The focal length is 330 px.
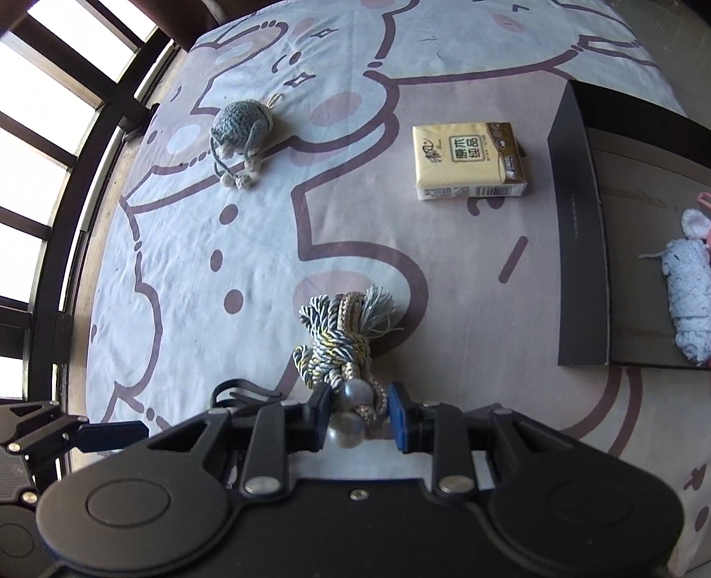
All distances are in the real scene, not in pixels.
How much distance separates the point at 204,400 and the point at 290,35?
1.474 feet

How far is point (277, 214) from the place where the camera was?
261 mm

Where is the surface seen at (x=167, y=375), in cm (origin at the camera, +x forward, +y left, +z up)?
(27.0, 18.3, -6.2)

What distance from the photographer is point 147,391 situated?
27.7 centimetres

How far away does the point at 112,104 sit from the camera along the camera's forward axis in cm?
38.5

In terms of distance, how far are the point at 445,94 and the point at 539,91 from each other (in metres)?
0.090

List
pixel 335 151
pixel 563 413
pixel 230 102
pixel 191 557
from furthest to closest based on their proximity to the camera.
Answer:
pixel 230 102 > pixel 335 151 > pixel 563 413 > pixel 191 557

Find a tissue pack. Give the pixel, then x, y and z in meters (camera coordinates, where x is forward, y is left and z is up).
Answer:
(469,162), at (0.198, -0.072, 0.097)

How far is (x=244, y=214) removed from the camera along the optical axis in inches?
10.68

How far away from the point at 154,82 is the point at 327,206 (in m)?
0.697

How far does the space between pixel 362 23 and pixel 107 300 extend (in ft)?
1.530

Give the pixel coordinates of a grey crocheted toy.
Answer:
(242, 122)

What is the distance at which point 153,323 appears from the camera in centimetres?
28.6

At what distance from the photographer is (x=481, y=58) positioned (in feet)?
0.789

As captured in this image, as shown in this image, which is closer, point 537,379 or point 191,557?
point 191,557

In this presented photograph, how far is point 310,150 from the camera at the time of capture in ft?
0.867

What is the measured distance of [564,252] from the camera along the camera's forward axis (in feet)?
0.611

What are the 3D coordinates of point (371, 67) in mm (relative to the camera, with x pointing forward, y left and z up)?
(269, -10, 243)

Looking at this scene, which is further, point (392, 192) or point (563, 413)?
point (392, 192)
